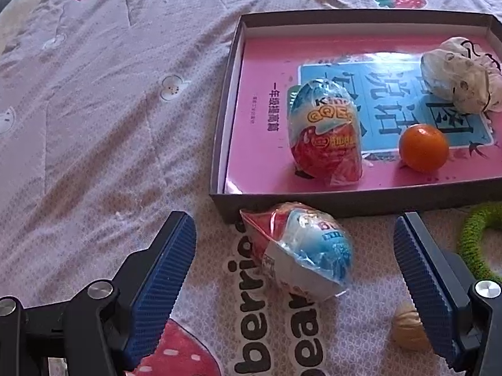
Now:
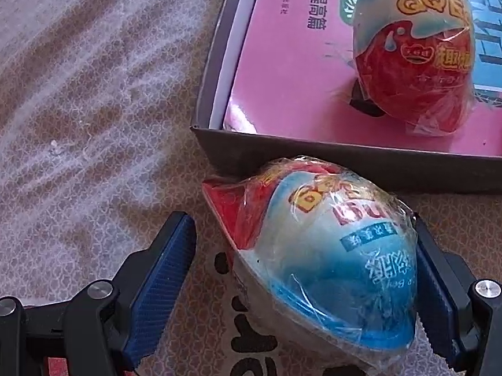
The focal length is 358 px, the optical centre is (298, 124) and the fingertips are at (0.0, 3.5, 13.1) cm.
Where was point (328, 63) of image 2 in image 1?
[280, 151]
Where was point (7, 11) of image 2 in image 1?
[57, 125]
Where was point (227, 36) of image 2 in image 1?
[220, 142]
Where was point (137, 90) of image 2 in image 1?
[169, 178]
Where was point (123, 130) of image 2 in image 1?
[165, 202]
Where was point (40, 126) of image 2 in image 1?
[107, 204]
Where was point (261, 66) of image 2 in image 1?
[242, 156]
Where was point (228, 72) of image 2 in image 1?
[223, 162]
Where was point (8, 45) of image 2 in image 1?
[68, 151]
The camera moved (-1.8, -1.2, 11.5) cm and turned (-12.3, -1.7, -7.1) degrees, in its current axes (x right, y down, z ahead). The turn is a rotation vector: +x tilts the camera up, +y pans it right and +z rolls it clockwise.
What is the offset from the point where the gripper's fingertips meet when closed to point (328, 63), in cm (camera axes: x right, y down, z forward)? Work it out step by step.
Match in image 1: (280, 151)
Lens distortion: small
Without the rotation = (280, 151) rotated by (12.3, 1.7, 7.1) degrees = (292, 72)
Shift in x = 292 - 328 = -36 px
Pixels from centre = 292 - 298 = -6 px
Depth = (focal length * move right - pixels from centre * move ahead) / shift = (358 * (-1.8) - (-6) * 11.5) / (-36) = (-644.4 - (-69)) / (-36) = -575.4 / (-36) = 16.0 cm
Right of the camera = (x - centre x) * depth / focal length = (328 - 298) * 16.0 / 358 = 1.3 cm
Down from the camera = (y - centre y) * depth / focal length = (63 - 124) * 16.0 / 358 = -2.7 cm
From the fingertips = (right, down, depth) - fingertips = (1.3, -2.7, 16.0) - (0.0, 3.5, 13.1) = (1.3, -6.2, 2.9) cm
Would the fingertips close on that exact spot? no
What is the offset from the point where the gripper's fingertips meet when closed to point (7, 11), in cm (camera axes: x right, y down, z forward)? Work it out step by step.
Match in image 1: (57, 125)
Lens distortion: too large to triangulate
Estimated depth: about 18.5 cm
Right of the camera: about -21.0 cm
Down from the camera: about -8.2 cm
From the fingertips = (right, down, depth) - fingertips = (-21.0, -8.2, 18.5) - (0.0, 3.5, 13.1) = (-21.0, -11.7, 5.4) cm
Would the fingertips close on that exact spot? no
